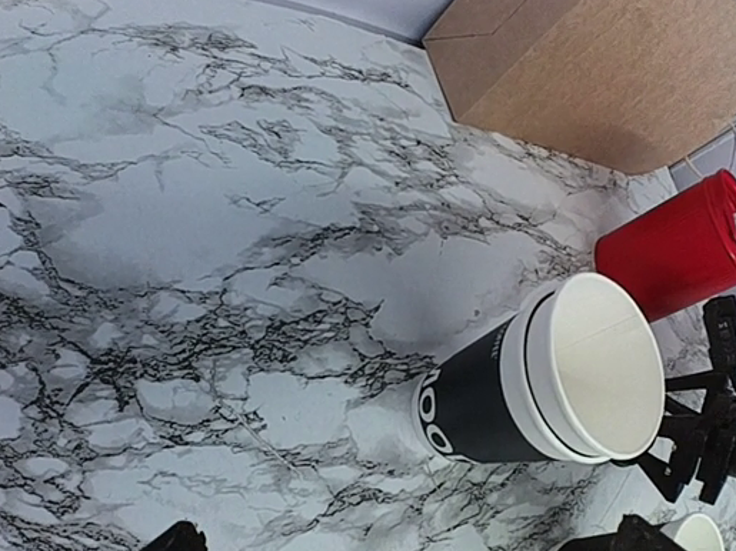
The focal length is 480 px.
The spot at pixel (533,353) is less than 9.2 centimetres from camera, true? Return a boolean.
False

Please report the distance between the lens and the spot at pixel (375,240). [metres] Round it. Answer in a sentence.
Measured from the camera, the spot at pixel (375,240) is 0.32 metres away.

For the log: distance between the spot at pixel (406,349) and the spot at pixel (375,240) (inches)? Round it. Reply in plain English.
Straight-line distance, the spot at pixel (406,349) to the spot at pixel (375,240): 3 inches.

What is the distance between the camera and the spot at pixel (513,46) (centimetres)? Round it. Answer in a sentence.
The z-distance from the camera to the spot at pixel (513,46) is 35 centimetres.

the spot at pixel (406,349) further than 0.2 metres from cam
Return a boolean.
True

